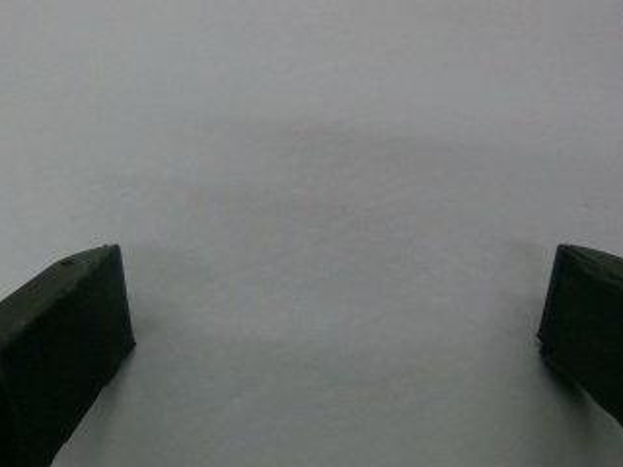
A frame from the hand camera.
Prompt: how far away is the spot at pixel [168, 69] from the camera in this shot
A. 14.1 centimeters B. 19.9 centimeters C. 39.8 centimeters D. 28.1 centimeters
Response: A

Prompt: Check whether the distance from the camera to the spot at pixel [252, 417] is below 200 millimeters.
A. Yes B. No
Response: A

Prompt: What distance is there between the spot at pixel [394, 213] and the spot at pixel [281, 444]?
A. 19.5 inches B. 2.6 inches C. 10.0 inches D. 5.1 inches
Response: B

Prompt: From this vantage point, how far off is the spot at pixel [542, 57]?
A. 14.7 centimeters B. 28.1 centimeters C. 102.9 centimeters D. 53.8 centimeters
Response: A

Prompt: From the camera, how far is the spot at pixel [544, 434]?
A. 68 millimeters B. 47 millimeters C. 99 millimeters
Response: C

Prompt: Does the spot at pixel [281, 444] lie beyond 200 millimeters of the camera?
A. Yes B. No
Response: B

